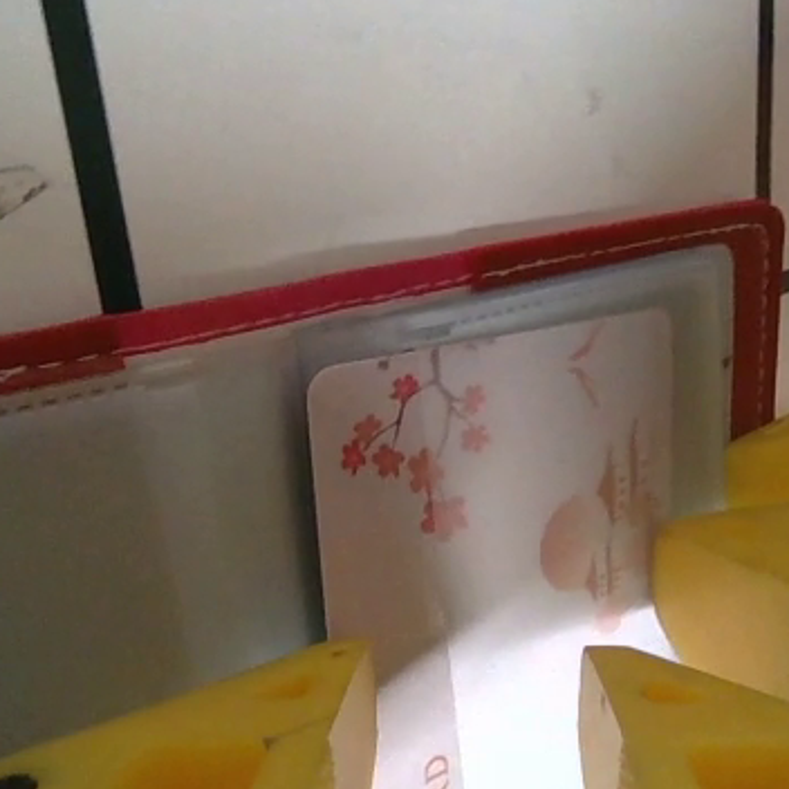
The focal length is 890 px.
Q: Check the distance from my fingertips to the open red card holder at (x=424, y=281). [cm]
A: 4.6 cm
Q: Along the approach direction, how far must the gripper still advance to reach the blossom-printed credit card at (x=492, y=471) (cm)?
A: 2.1 cm
